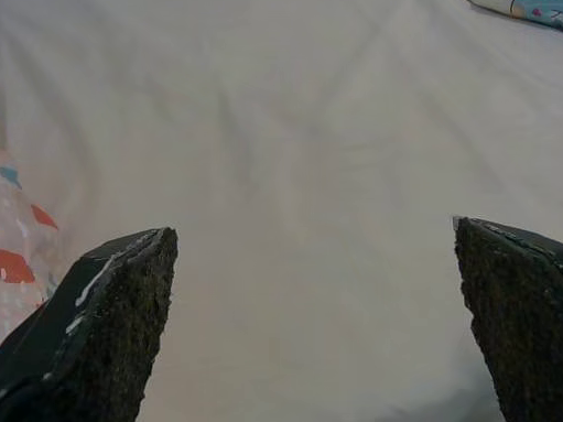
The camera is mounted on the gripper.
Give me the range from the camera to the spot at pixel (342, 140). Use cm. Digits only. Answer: 52.9
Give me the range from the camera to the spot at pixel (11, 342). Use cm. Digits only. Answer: 6.5
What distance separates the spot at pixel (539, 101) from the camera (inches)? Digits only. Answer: 22.7
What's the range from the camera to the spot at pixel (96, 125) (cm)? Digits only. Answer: 53.1
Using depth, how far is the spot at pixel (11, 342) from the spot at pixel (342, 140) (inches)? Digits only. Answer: 19.2
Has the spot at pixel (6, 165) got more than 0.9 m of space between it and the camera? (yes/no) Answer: no
